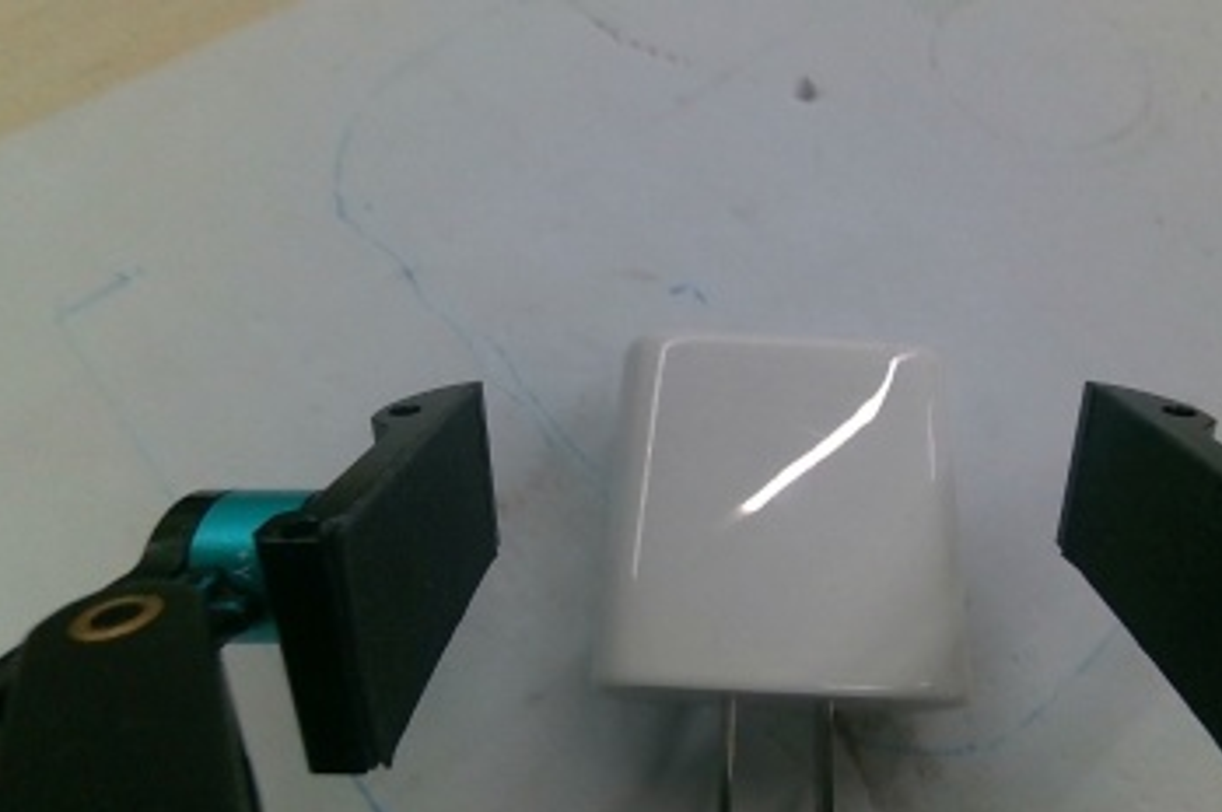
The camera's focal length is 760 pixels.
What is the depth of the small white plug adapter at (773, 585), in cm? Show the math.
True size ≈ 4.4 cm
Edges: (611, 576), (961, 596)
Apparent size = √((961 − 611)² + (596 − 576)²) = 351 px
Depth = focal length × true size ÷ apparent size = 760 × 4.4 ÷ 351 = 9.5 cm
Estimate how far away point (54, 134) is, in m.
0.153
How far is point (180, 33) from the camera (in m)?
0.166
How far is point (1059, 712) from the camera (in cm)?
11.6
